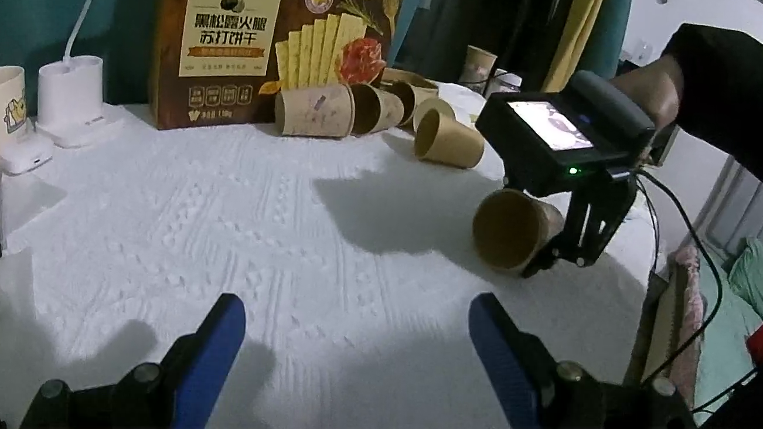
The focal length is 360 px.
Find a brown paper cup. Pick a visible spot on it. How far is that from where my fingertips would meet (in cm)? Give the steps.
Where the fingertips would meet: pixel (354, 296), depth ≈ 13.1 cm
Brown paper cup: pixel (442, 140), depth ≈ 43.7 cm
Ahead = object depth - fingertip depth = 43.7 - 13.1 = 30.6 cm
Right of the fingertips ≈ 11.0 cm
Down from the fingertips ≈ -11.3 cm
Total distance = √(ahead² + right² + down²) = √(30.6² + 11.0² + (-11.3)²) = 34.4 cm
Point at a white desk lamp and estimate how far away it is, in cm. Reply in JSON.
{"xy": [74, 116], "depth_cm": 29.7}
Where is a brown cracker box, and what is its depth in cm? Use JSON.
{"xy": [254, 21], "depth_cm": 36.1}
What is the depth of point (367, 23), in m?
0.451
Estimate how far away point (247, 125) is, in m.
0.433
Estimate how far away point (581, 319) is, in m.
0.271
